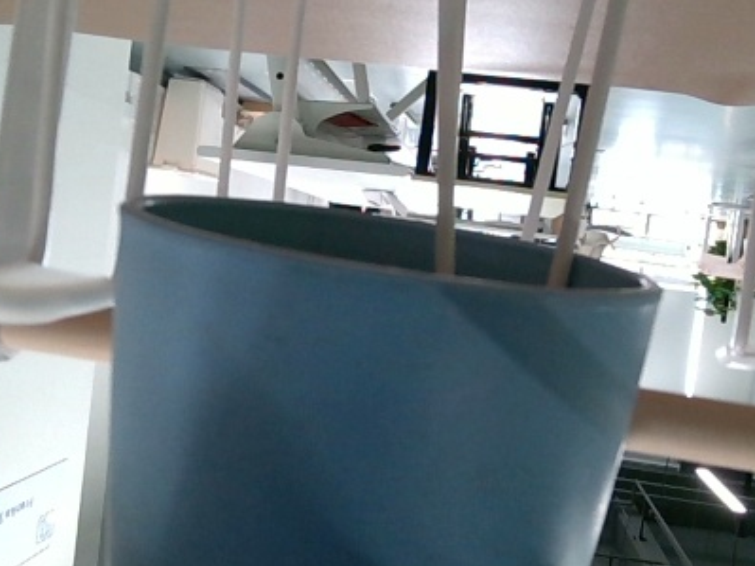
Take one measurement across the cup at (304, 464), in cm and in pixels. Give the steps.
True size ~ 6.6 cm
Opposite edges: (112, 457), (615, 476)
Apparent size = sqrt((615 - 112)**2 + (476 - 457)**2) = 503 px
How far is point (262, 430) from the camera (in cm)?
8.0
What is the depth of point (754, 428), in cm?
14.4
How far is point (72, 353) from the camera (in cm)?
16.8
